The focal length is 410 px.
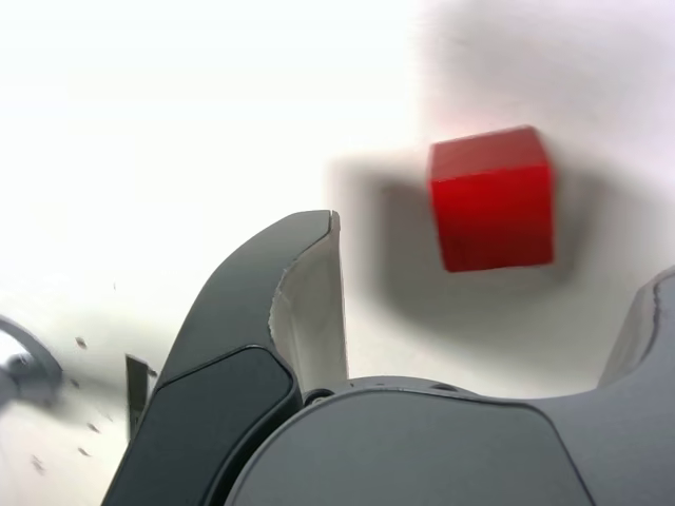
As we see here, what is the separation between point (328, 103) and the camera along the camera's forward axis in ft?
0.589

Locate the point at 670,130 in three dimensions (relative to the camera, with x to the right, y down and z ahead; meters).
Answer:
(0.125, -0.046, 0.152)

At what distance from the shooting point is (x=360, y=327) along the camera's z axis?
0.804ft

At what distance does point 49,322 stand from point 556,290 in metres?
0.363

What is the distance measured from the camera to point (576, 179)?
0.170 metres

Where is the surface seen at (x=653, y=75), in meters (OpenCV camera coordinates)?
(0.113, -0.063, 0.145)

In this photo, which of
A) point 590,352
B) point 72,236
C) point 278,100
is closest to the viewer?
point 278,100

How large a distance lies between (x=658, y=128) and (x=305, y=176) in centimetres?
14.4

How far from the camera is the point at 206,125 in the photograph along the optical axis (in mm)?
200

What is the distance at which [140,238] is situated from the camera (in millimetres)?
252

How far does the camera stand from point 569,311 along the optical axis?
8.04 inches

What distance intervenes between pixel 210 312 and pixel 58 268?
0.266 m

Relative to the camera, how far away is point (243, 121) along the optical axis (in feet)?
0.637

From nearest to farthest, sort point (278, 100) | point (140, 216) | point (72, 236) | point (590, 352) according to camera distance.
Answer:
1. point (278, 100)
2. point (590, 352)
3. point (140, 216)
4. point (72, 236)

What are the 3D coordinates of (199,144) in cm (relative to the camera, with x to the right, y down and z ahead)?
(-6.8, -5.5, 20.7)

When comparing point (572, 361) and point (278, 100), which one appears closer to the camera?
point (278, 100)

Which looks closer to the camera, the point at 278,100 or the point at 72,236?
the point at 278,100

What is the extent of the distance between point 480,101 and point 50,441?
54.7 centimetres

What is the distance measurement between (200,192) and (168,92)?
0.052 m

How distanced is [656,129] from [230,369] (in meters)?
0.175

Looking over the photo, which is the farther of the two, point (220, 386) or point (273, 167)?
point (273, 167)

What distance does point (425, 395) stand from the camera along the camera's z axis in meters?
0.060

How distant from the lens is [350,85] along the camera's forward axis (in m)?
0.173
